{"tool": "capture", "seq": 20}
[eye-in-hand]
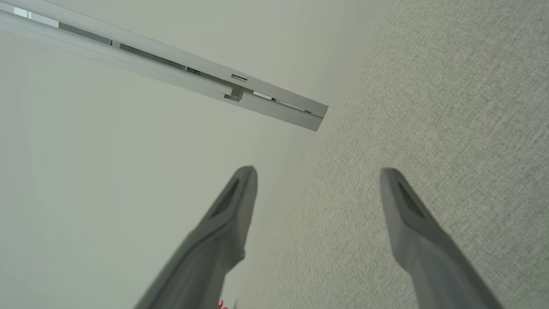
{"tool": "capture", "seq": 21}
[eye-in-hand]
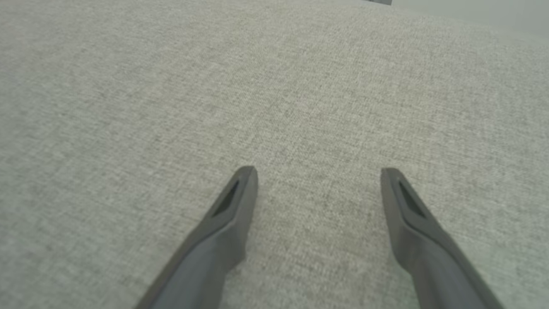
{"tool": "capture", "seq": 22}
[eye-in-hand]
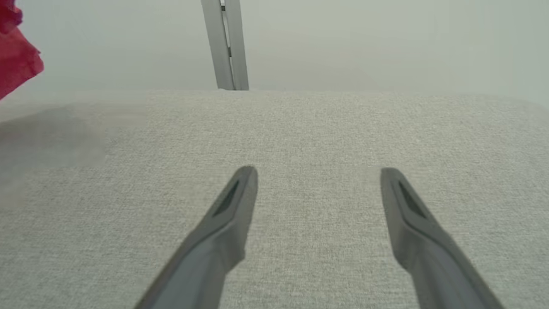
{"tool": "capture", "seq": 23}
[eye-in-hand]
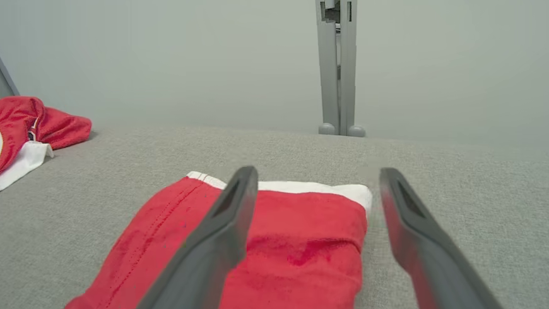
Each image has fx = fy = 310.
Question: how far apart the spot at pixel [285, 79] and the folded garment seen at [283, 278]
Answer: 57.4cm

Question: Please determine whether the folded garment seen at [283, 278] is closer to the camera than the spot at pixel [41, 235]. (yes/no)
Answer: yes

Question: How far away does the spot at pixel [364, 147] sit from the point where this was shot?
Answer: 38.7cm

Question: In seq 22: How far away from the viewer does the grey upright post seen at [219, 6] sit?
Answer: 66.2cm

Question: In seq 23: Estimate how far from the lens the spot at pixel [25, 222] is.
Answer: 33.7cm

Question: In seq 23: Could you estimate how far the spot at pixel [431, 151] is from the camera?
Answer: 36.1cm

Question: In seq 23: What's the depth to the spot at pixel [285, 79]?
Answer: 70.7cm

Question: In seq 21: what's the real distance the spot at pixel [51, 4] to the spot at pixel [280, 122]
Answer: 21.0cm

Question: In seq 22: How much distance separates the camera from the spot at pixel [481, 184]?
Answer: 25.2cm

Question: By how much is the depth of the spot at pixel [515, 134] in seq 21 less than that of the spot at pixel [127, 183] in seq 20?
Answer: 71.6cm

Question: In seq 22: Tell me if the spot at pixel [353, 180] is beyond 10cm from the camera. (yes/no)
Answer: yes

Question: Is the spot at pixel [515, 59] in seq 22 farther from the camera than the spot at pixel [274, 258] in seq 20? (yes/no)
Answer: yes

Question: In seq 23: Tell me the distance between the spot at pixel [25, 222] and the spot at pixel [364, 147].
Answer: 37.8cm

